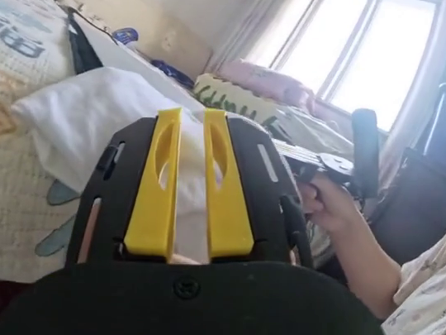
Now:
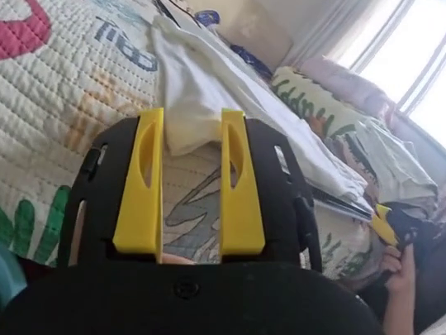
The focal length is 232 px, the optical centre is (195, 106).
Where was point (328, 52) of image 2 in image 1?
[246, 55]
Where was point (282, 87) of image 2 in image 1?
[203, 93]
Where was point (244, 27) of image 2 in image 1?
[163, 42]
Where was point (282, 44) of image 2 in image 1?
[202, 54]
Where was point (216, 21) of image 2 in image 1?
[135, 38]
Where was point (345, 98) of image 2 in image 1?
[265, 93]
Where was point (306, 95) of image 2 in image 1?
[228, 97]
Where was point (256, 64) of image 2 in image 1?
[177, 76]
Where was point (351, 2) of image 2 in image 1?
[264, 7]
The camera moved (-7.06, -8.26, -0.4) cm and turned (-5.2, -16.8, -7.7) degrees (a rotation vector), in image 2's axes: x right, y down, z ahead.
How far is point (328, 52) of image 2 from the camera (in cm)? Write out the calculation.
Same point in image 1: (246, 55)
Lens distortion: too large to triangulate
Depth ≈ 248.4 cm
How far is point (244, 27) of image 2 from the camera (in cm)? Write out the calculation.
Same point in image 1: (163, 42)
Lens distortion: small
Without the rotation = (163, 42) rotated by (5.2, 16.8, 7.7) degrees = (242, 19)
Disparity in y = 19 - 27 = -8 px, too small to triangulate
Depth ≈ 302.5 cm
